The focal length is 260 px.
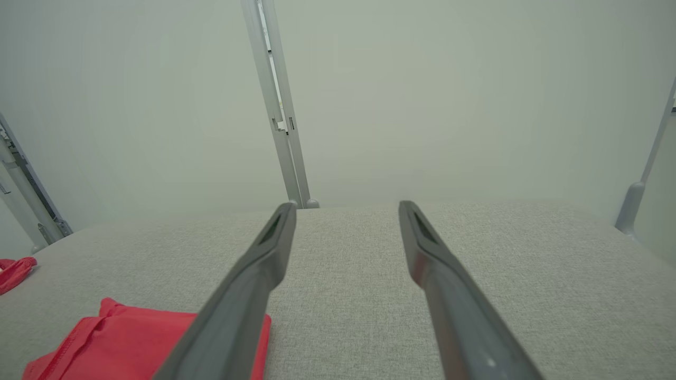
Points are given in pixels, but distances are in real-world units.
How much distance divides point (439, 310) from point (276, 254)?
0.052m

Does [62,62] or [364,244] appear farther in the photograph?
[62,62]

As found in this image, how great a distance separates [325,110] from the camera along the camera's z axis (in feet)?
2.406

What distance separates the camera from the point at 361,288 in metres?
0.299

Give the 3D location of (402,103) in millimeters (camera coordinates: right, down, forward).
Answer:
(176, -229, 699)

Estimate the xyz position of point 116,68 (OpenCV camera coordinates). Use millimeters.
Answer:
(-665, -360, 758)

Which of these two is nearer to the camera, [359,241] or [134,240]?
[359,241]

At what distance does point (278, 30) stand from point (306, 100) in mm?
184

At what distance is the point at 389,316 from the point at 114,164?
107.0 centimetres

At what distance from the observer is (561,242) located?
1.108 ft

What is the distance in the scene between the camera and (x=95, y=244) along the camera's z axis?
1.616 ft

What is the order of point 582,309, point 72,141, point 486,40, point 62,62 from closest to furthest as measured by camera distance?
point 582,309, point 486,40, point 62,62, point 72,141

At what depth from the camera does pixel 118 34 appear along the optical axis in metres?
0.716

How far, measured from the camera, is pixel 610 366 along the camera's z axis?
19.6 centimetres

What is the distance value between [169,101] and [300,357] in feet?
2.744

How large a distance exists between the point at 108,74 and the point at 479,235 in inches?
42.08

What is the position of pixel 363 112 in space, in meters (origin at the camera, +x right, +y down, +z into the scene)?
(0.071, -0.209, 0.722)

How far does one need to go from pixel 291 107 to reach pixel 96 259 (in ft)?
1.805

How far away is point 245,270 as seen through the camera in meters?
0.077

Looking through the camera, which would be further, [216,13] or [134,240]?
[216,13]

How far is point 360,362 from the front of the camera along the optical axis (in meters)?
0.226

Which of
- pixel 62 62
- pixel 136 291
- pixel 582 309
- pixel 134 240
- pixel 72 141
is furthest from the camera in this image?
pixel 72 141

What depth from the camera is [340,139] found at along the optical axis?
762 mm
